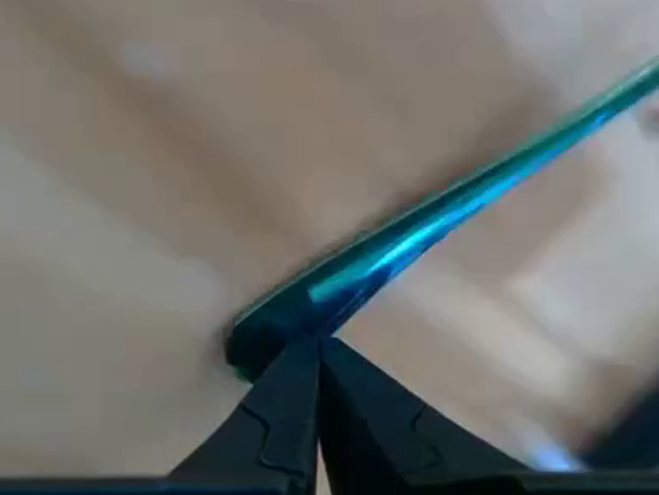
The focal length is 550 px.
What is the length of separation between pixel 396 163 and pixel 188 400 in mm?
60

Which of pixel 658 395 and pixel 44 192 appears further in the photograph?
pixel 658 395

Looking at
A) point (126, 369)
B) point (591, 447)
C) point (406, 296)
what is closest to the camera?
point (126, 369)

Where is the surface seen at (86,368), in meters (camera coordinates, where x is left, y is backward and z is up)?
(0.042, -0.091, -0.021)

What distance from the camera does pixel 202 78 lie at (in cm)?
7.8

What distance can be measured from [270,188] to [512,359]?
0.087 m

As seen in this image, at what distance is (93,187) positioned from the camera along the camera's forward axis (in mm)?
78

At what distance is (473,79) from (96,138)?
2.53 inches

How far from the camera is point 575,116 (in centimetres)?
11.4

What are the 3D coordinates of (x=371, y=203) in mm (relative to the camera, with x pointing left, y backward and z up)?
(-7, -102, 8)

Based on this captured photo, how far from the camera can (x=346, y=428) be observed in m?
0.079

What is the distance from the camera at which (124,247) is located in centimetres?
8.4

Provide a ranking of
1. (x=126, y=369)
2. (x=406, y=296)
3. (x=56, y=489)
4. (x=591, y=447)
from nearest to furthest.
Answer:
(x=56, y=489) < (x=126, y=369) < (x=406, y=296) < (x=591, y=447)

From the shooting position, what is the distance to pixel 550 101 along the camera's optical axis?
11.0cm

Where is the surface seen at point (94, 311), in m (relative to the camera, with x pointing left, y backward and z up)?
(0.039, -0.087, -0.011)

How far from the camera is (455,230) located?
0.114m

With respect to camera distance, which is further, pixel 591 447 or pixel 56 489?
pixel 591 447

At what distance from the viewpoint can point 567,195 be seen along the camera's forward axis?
0.409ft

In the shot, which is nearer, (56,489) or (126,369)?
(56,489)

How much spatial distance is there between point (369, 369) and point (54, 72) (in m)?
0.064

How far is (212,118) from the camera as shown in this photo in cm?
8.1

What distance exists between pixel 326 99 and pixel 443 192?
32 millimetres

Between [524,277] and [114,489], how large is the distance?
114mm
